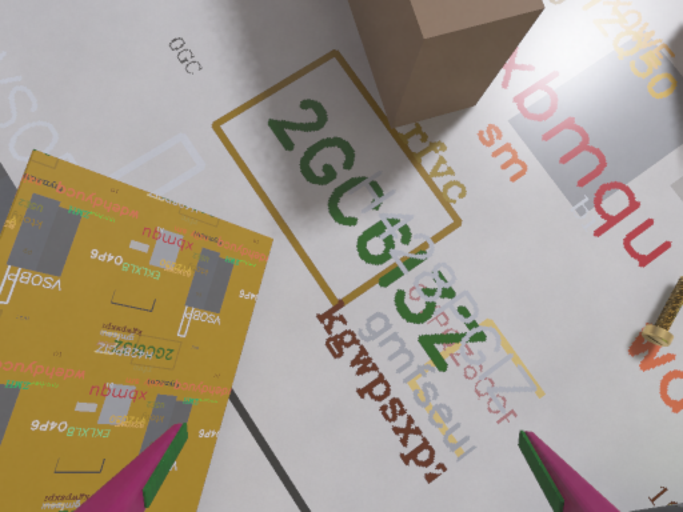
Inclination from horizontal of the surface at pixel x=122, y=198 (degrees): 38°
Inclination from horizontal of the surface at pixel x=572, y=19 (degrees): 0°
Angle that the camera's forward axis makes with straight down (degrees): 9°
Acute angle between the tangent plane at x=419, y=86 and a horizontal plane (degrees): 90°
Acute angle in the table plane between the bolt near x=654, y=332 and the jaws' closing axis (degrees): 57°
